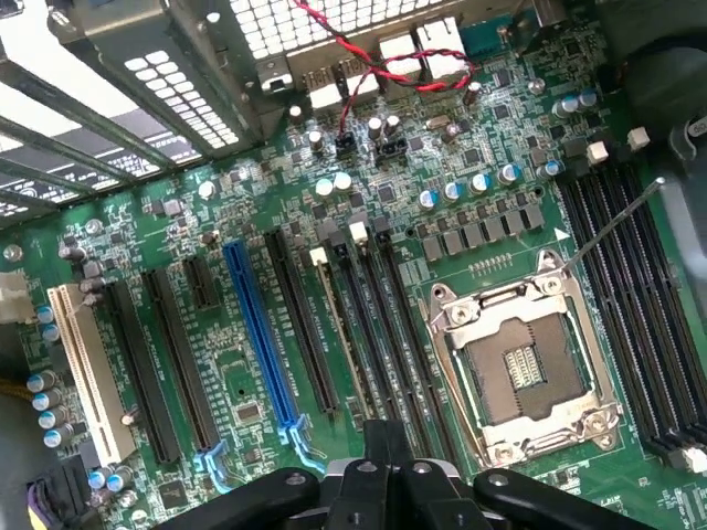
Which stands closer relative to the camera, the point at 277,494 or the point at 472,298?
the point at 277,494

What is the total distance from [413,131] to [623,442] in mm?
185

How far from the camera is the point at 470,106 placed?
21.4cm

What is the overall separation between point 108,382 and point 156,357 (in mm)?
24

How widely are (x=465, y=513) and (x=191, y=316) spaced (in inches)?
6.65

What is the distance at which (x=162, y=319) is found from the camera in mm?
203

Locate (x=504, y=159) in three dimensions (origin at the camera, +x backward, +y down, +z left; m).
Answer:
(-0.214, -0.055, -0.075)

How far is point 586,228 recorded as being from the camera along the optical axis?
0.682ft

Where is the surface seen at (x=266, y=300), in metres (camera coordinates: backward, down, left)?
(-0.213, 0.015, 0.042)

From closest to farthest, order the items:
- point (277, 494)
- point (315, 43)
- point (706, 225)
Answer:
point (277, 494)
point (315, 43)
point (706, 225)

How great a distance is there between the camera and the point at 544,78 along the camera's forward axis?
0.705 feet

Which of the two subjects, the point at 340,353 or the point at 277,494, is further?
the point at 340,353

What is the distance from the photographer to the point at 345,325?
21.2 centimetres

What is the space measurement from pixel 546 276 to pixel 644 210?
0.188 ft

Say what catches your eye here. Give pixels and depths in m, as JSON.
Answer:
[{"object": "CPU socket", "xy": [518, 370], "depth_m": 0.212}, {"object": "ram", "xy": [344, 341], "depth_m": 0.210}]

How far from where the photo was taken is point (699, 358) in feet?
0.694

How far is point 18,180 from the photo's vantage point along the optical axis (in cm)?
17.3

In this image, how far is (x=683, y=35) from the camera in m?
0.175
